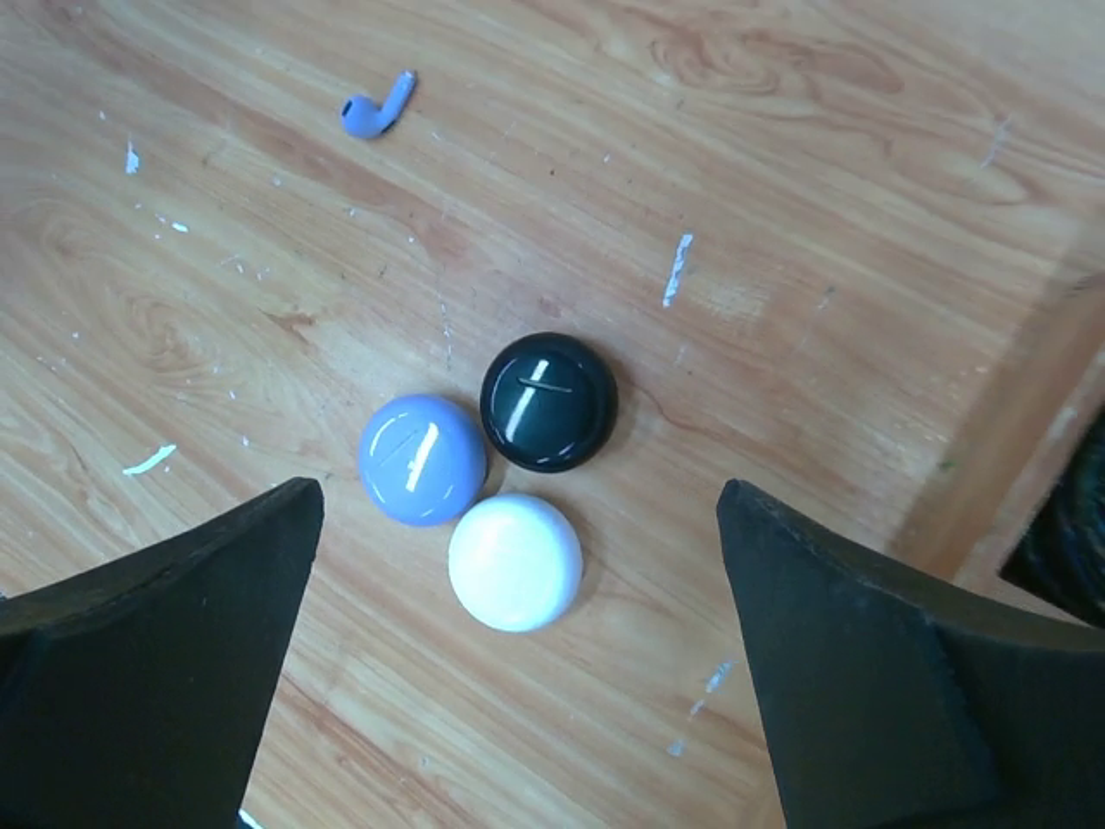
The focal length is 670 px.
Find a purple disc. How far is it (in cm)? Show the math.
Position in the image: (420, 458)
Edges: (423, 396), (423, 525)
Apparent size = 525 - 396 = 129 px
True size ~ 4.8 cm
Distance = focal length * true size / apparent size = 670 * 4.8 / 129 = 24.9 cm
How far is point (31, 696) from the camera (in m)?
0.066
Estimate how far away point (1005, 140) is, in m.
0.205
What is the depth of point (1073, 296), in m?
0.197
